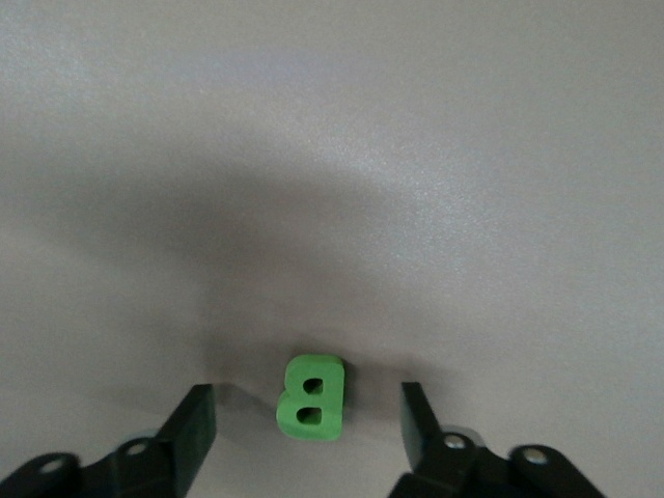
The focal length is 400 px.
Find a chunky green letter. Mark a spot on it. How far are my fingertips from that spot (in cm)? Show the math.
Where the fingertips would meet: at (307, 396), depth ≈ 16.4 cm
Chunky green letter: at (309, 409), depth ≈ 15.4 cm
Forward = object depth - fingertip depth = 15.4 - 16.4 = -1.0 cm
Right of the fingertips ≈ 0.1 cm
Down from the fingertips ≈ 0.1 cm
Straight-line distance = √(forward² + right² + down²) = √((-1.0)² + 0.1² + 0.1²) = 1.0 cm
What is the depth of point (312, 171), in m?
0.146
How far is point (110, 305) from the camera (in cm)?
14.7
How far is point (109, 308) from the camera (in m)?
0.147
